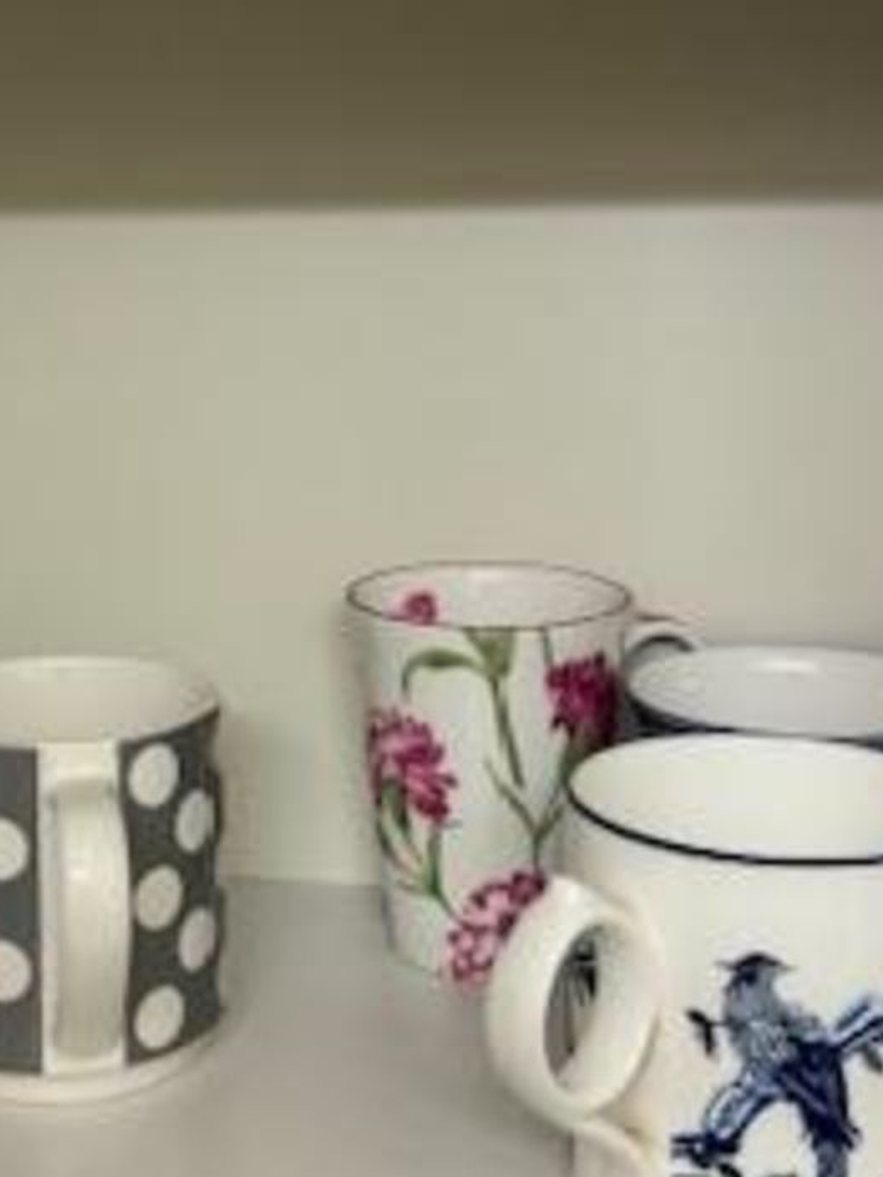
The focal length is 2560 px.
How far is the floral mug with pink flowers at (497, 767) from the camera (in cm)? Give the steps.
Endpoints: (478, 562), (478, 982)
Real size ≈ 10.8 cm
Apparent size = 982 - 562 = 420 px
Distance from the camera = focal length * real size / apparent size = 2560 * 10.8 / 420 = 65.8 cm
